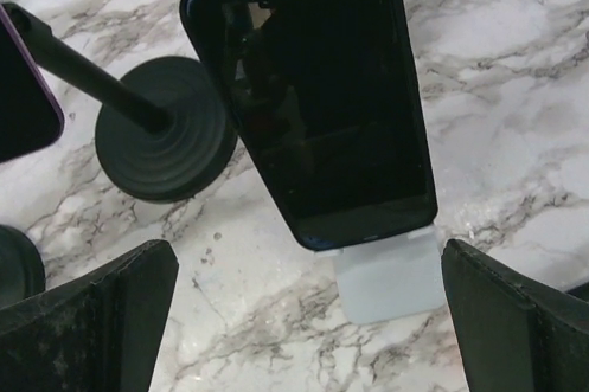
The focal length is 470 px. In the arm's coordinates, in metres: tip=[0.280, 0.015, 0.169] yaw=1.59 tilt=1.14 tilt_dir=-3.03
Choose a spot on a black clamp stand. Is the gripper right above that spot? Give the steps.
Black clamp stand: at (166, 134)
Going straight down, the gripper lands at: (369, 283)
Gap right in the picture ~ -0.138 m
Gap up in the picture ~ 0.108 m
Picture right, in the arm's axes = (cos(yaw), sin(yaw)) = (cos(1.59), sin(1.59)) = (-0.019, 1.000)
Picture up, in the arm's axes = (-sin(yaw), cos(yaw)) = (-1.000, -0.019)
Move = gap right * picture right + gap up * picture up = -0.138 * (-0.019, 1.000) + 0.108 * (-1.000, -0.019) = (-0.105, -0.140) m
New position = tip + move = (0.280, 0.015) + (-0.105, -0.140) = (0.175, -0.125) m
Length of the move = sqrt((-0.105)**2 + (-0.140)**2) = 0.175 m
Lined up (within 0.02 m)? 0.175 >= 0.02, so no
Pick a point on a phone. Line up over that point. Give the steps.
Phone: at (294, 25)
Going straight down, the gripper lands at: (369, 283)
Gap right in the picture ~ -0.001 m
Gap up in the picture ~ 0.077 m
Picture right, in the arm's axes = (cos(yaw), sin(yaw)) = (cos(1.59), sin(1.59)) = (-0.019, 1.000)
Picture up, in the arm's axes = (-sin(yaw), cos(yaw)) = (-1.000, -0.019)
Move = gap right * picture right + gap up * picture up = -0.001 * (-0.019, 1.000) + 0.077 * (-1.000, -0.019) = (-0.077, -0.002) m
New position = tip + move = (0.280, 0.015) + (-0.077, -0.002) = (0.203, 0.013) m
Length of the move = sqrt((-0.077)**2 + (-0.002)**2) = 0.077 m
Lined up already (within 0.02 m)? 0.077 >= 0.02, so no
